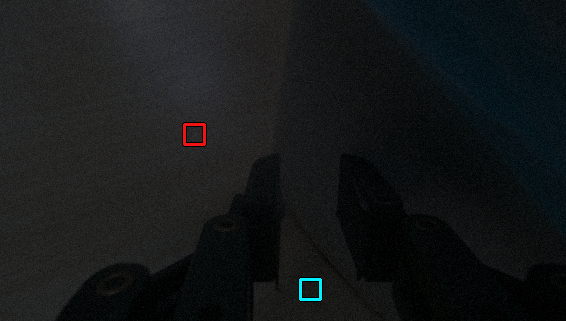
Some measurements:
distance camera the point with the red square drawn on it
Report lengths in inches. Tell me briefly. Approximately 8.4 in.
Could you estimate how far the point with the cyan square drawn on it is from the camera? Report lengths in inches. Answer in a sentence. It's 6.2 in away.
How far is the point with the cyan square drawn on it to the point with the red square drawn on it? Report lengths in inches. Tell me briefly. Somewhere around 5.2 in.
